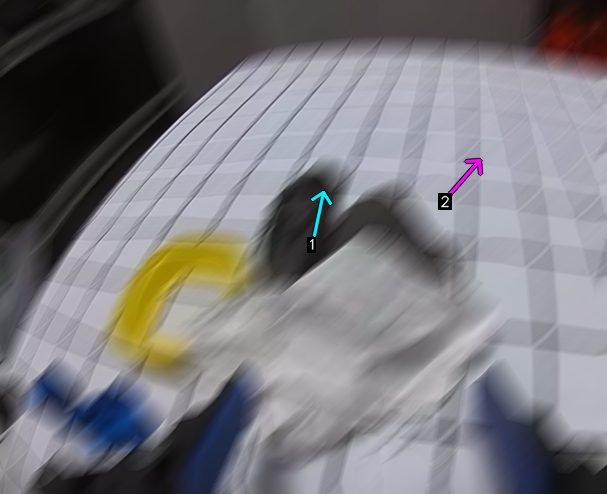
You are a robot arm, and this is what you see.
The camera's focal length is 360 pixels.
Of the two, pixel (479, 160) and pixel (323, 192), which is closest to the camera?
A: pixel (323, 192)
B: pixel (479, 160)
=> A
